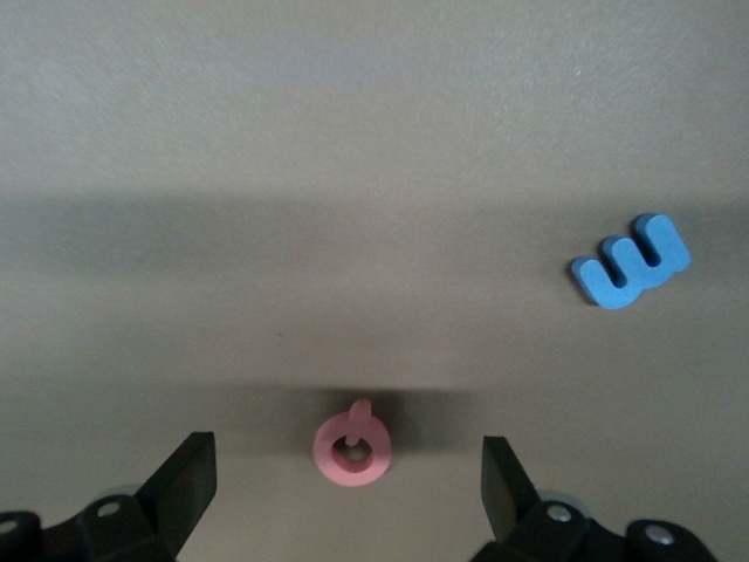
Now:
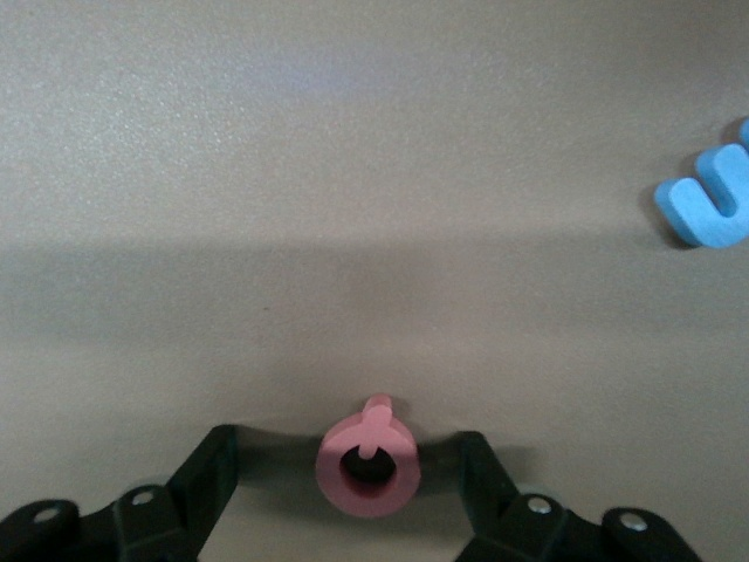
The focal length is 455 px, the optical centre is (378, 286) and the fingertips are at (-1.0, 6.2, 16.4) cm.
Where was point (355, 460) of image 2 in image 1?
[342, 446]
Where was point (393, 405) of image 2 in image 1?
[373, 406]
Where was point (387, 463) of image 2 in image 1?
[367, 448]
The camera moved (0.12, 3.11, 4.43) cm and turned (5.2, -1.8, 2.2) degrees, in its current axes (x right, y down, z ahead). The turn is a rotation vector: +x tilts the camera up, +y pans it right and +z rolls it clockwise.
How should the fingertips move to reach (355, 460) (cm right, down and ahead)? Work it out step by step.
Same point in image 1: (342, 446)
Lens distortion: small
With the camera's turn undone = (342, 446) rotated by (-5.2, 1.8, -2.2) degrees = (362, 495)
Shift in y = 495 - 460 = 35 px
Pixels from centre = 495 - 286 = 209 px
Depth = (focal length * move down - pixels from centre * move ahead) / shift = (455 * 3.11 - 209 * 4.43) / 35 = (1415.05 - 925.87) / 35 = 489.18 / 35 = 14.0 cm
Right of the camera = (x - centre x) * depth / focal length = (355 - 378) * 14.0 / 455 = -0.7 cm
Down from the camera = (y - centre y) * depth / focal length = (460 - 286) * 14.0 / 455 = 5.4 cm
Offset = (right, down, depth) - fingertips = (-0.7, 5.4, 14.0) - (-1.0, 6.2, 16.4) = (0.3, -0.8, -2.4) cm
Between the fingers? yes
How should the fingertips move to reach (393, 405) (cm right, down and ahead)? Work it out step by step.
Same point in image 1: (373, 406)
Lens distortion: small
With the camera's turn undone = (373, 406) rotated by (-5.2, 1.8, -2.2) degrees = (393, 451)
Shift in y = 451 - 405 = 46 px
Pixels from centre = 451 - 286 = 165 px
Depth = (focal length * move down - pixels from centre * move ahead) / shift = (455 * 3.11 - 165 * 4.43) / 46 = (1415.05 - 730.95) / 46 = 684.1 / 46 = 14.9 cm
Right of the camera = (x - centre x) * depth / focal length = (393 - 378) * 14.9 / 455 = 0.5 cm
Down from the camera = (y - centre y) * depth / focal length = (405 - 286) * 14.9 / 455 = 3.9 cm
Offset = (right, down, depth) - fingertips = (0.5, 3.9, 14.9) - (-1.0, 6.2, 16.4) = (1.5, -2.3, -1.5) cm
Between the fingers? no
